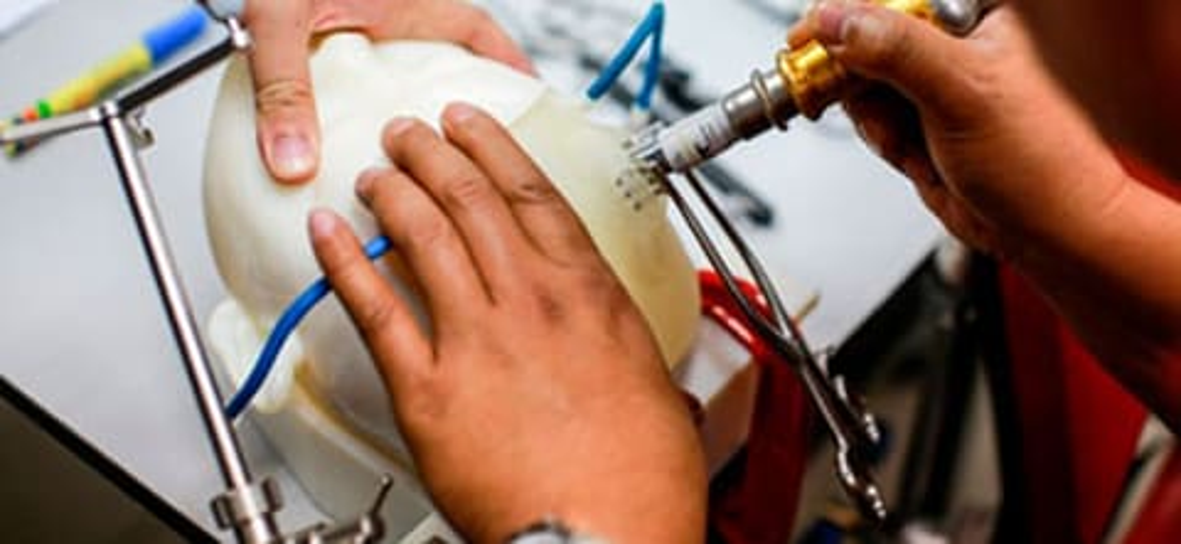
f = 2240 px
Input: How far is it from the metal clamp @ <786, 345> over to the metal rod @ <175, 296>, in centimetres?
Output: About 28.3 centimetres apart.
Input: Not the length, the width: how wide is the metal rod @ <175, 296>, in centimetres?
Output: I'd estimate 0.9 centimetres.
Input: How far should the jaws open to grab the blue cable @ <286, 331>, in centimetres?
Output: I'd say 0.6 centimetres.
Input: How far into the scene is the metal clamp @ <786, 345>, counting from the camera, in centimetres?
Output: Roughly 99.5 centimetres from the viewpoint.
Input: What's the end-to-end length of the metal rod @ <175, 296>, in centimetres?
Output: About 15.4 centimetres, I think.
Input: What is the real-world size of the metal clamp @ <786, 345> at its longest, in centimetres?
Output: About 18.7 centimetres.
